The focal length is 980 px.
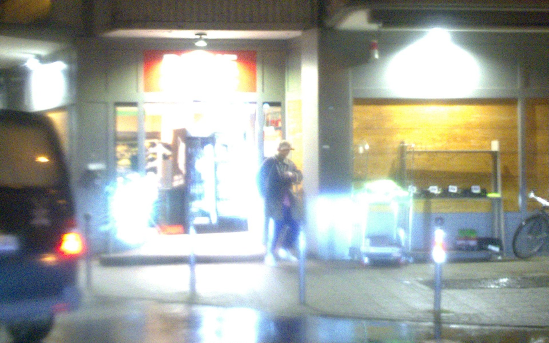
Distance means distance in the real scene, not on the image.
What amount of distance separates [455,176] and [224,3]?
436cm

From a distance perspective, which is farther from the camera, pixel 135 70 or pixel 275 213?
pixel 135 70

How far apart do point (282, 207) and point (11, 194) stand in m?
7.15

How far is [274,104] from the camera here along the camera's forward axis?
618 inches

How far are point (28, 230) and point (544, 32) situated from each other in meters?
10.1

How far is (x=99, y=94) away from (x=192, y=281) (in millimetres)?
4224

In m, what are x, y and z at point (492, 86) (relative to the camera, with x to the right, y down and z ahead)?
(3.35, -1.24, 14.95)

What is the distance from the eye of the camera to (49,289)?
23.5 feet

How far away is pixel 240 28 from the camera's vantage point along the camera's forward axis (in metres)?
14.9

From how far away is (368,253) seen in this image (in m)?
14.2

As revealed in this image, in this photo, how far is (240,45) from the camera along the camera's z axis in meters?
15.6

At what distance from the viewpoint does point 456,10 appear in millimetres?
13029

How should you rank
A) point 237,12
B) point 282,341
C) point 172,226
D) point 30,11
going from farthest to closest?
point 172,226
point 30,11
point 237,12
point 282,341

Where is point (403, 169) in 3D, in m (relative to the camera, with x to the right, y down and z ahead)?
(1.98, 0.02, 14.79)

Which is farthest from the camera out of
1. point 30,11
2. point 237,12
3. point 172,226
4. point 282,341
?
point 172,226

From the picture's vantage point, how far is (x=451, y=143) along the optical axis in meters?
14.9

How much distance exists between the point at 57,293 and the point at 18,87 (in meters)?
12.3

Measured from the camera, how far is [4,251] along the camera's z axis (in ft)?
23.1

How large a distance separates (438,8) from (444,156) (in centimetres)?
273

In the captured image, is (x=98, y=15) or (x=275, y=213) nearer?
(x=275, y=213)

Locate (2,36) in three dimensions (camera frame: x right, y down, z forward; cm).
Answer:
(-413, -199, 1497)

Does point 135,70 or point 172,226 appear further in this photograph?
point 172,226

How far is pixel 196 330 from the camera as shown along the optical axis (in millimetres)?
11542
